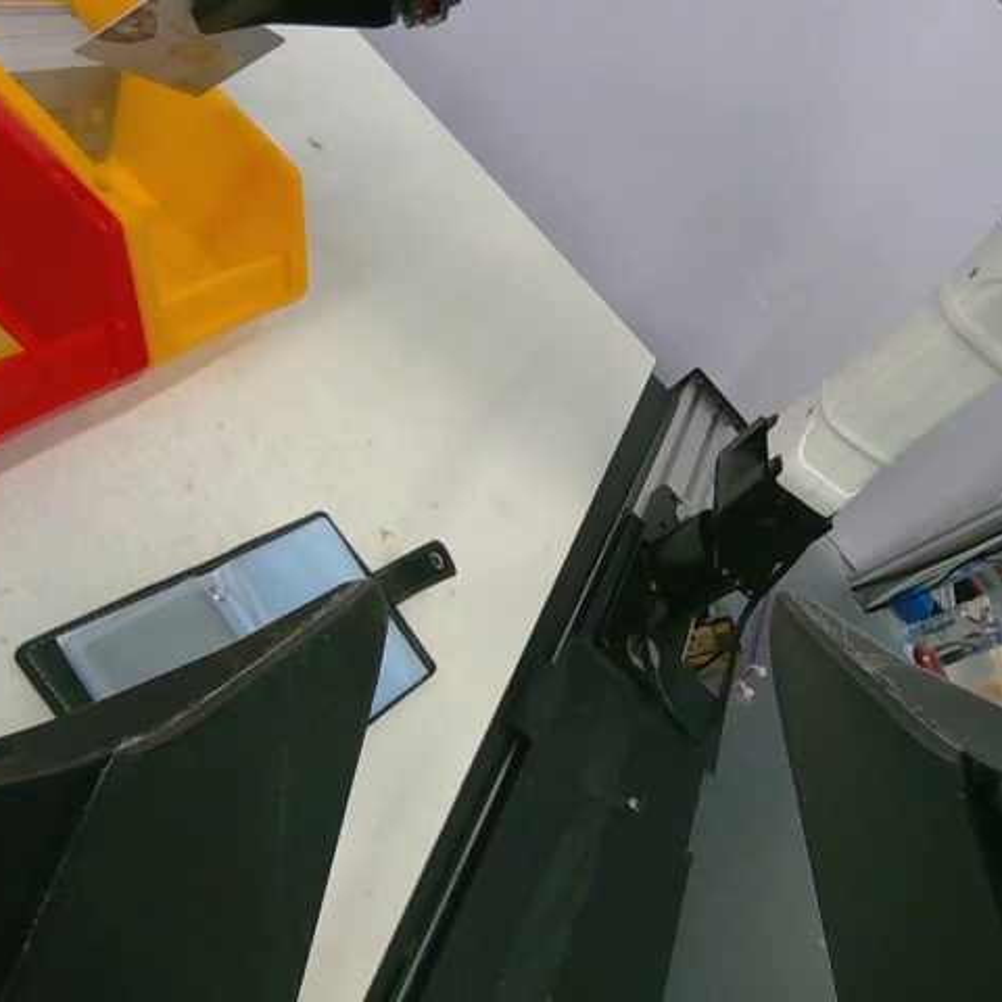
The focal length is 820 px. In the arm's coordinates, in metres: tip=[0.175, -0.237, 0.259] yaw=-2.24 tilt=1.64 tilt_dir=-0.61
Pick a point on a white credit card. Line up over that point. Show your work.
White credit card: pixel (153, 42)
Going straight down, the gripper lands at: (97, 917)
Gap right in the picture ≈ -0.143 m, after correcting for the viewing angle (in raw pixels, the point is right of the landing spot)
Gap up in the picture ≈ 0.279 m
Picture right, in the arm's axes = (cos(yaw), sin(yaw)) = (cos(-2.24), sin(-2.24)) = (-0.620, -0.784)
Picture up, in the arm's axes = (-sin(yaw), cos(yaw)) = (0.784, -0.620)
Move = gap right · picture right + gap up · picture up = -0.143 · (-0.620, -0.784) + 0.279 · (0.784, -0.620) = (0.307, -0.061) m
Target = tip + move = (0.175, -0.237) + (0.307, -0.061) = (0.482, -0.298) m
Distance to move = √(0.307² + (-0.061)²) = 0.313 m
Already lined up (within 0.02 m)? 0.313 ≥ 0.02, so no
